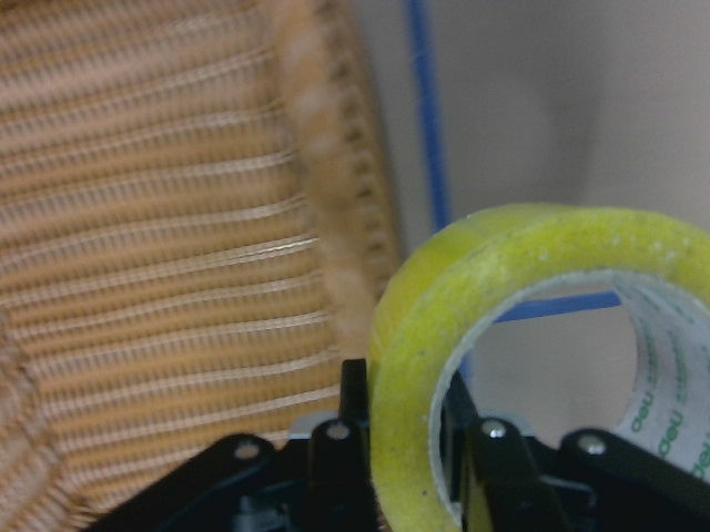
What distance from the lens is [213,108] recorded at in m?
0.250

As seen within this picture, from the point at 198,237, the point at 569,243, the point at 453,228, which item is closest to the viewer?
the point at 569,243

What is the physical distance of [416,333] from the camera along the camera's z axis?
0.395 ft

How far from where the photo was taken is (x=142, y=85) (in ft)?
0.807

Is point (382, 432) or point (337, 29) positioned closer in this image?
point (382, 432)

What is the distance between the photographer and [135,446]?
0.926 feet

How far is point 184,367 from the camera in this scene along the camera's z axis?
27.6cm

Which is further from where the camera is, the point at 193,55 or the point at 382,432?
the point at 193,55

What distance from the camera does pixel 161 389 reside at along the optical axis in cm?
27.7

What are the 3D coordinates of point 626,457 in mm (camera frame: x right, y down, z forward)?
(54, 38, 103)

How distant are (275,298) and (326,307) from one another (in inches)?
1.07

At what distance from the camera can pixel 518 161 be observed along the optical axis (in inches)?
10.43

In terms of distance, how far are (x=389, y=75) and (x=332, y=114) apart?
0.035 m

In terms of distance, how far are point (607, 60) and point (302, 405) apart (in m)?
0.239

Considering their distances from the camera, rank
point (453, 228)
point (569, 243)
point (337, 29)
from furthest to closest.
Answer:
point (337, 29) → point (453, 228) → point (569, 243)

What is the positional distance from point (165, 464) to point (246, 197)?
15.6 cm

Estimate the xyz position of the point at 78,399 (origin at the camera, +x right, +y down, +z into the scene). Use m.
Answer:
(-0.150, 0.071, 0.276)

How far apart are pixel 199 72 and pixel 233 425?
0.605 feet

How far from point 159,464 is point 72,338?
0.084 metres

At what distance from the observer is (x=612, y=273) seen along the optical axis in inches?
4.81

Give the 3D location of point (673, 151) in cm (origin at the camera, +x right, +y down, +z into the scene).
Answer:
(16.5, -6.1, 26.8)

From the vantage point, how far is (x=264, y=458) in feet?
0.337
